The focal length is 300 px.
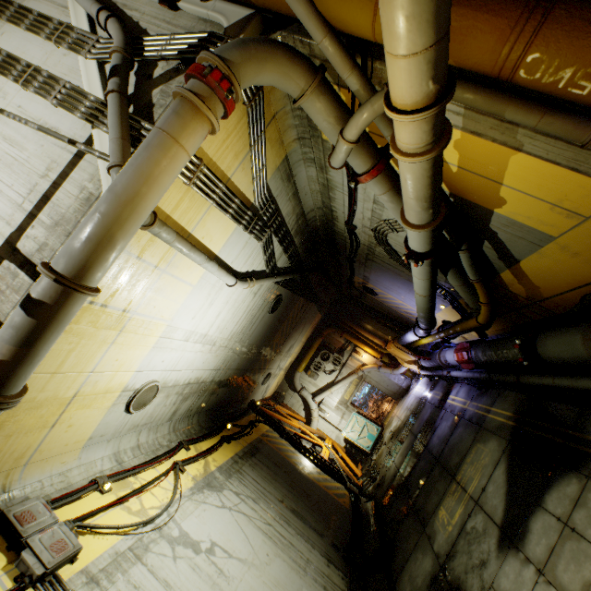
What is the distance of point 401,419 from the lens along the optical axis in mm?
15922

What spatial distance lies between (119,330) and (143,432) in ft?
13.1

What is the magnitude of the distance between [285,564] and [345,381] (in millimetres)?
13198

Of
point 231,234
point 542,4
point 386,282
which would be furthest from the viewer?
point 386,282

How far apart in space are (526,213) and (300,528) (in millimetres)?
9416

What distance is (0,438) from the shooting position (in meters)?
4.14

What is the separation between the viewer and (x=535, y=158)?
382cm

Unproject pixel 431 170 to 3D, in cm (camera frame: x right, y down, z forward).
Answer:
(159, -146, 346)

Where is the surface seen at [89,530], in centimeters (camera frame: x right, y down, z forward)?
(-334, 380, 478)

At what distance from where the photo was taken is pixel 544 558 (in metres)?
4.22

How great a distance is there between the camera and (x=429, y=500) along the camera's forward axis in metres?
8.15

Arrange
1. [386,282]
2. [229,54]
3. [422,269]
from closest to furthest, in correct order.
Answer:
[229,54] → [422,269] → [386,282]

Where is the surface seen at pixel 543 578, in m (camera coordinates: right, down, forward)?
(3.42, 3.90, 4.07)

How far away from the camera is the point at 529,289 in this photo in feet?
21.2

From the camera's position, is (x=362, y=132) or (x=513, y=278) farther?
(x=513, y=278)

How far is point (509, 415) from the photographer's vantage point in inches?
275

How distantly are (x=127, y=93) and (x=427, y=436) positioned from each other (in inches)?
509

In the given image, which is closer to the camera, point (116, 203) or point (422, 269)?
point (116, 203)

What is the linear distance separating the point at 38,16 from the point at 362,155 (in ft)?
20.3

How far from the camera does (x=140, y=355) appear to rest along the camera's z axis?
5.86 meters

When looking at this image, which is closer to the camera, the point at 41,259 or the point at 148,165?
the point at 148,165

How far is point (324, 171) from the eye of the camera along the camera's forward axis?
7.06 meters

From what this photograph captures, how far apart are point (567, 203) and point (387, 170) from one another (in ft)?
8.29
